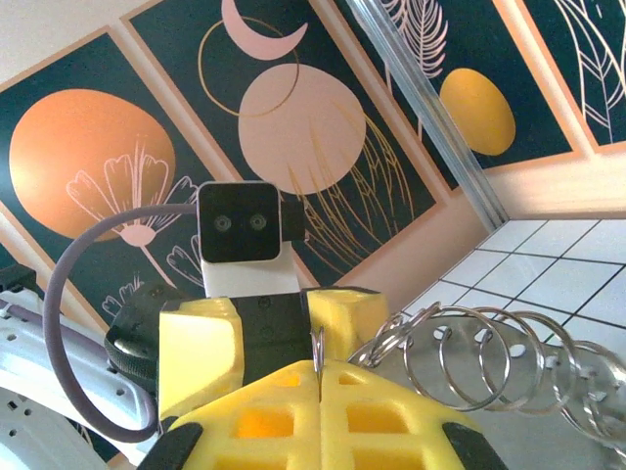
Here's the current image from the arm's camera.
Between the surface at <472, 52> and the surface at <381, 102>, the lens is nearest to the surface at <472, 52>.
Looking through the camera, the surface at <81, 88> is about 65.9 centimetres away.
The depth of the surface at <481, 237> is 85.2 centimetres.
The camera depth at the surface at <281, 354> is 18.5 centimetres.
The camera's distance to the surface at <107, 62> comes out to 66.7 centimetres.
